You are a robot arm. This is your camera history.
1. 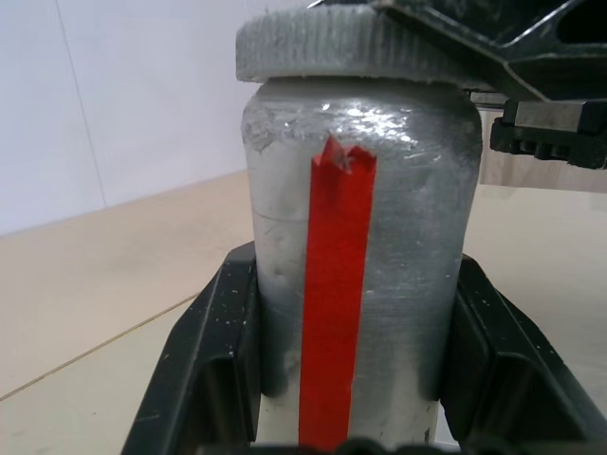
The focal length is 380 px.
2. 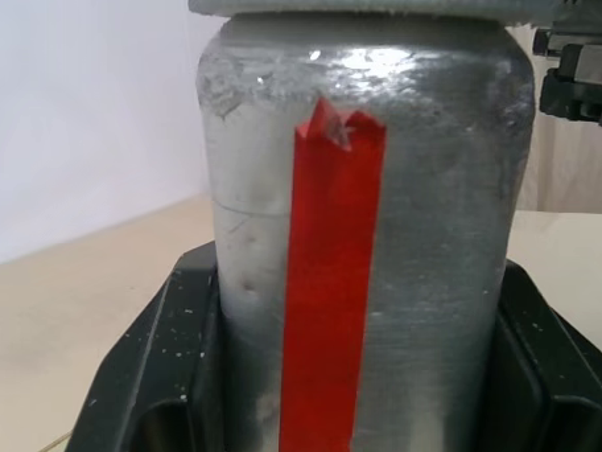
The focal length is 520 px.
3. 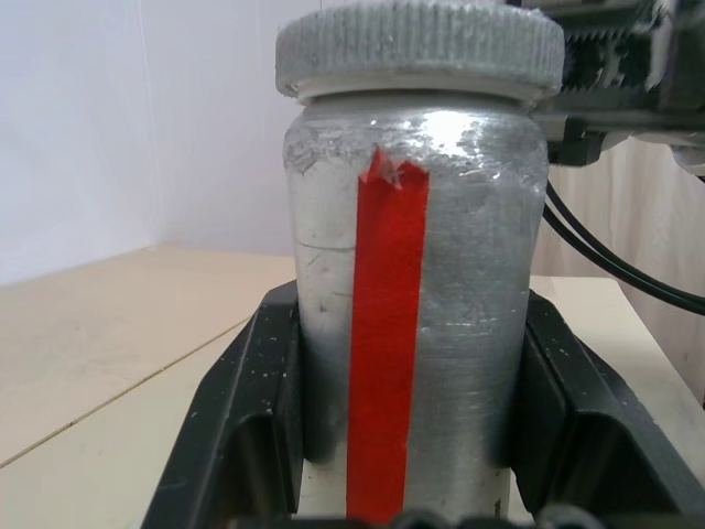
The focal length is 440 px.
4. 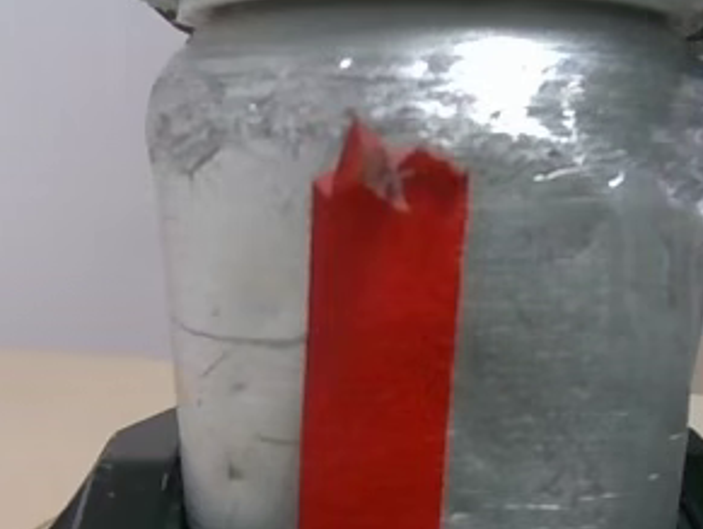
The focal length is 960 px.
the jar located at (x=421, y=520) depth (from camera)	5.9 cm
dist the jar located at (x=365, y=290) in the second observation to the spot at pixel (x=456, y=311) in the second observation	1.2 cm
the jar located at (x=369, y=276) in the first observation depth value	6.0 cm
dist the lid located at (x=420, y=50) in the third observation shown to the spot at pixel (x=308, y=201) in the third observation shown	2.5 cm
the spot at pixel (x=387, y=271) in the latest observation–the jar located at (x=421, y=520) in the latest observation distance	1.6 cm
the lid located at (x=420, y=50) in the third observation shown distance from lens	5.5 cm
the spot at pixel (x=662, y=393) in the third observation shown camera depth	30.9 cm
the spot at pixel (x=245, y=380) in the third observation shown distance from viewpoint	6.0 cm
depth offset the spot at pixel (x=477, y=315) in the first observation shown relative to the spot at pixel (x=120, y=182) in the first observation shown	-55.8 cm
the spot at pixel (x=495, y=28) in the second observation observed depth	6.0 cm
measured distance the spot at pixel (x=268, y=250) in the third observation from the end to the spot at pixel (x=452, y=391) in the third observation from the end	3.1 cm
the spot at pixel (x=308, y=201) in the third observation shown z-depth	6.5 cm
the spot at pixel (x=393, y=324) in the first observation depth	6.3 cm
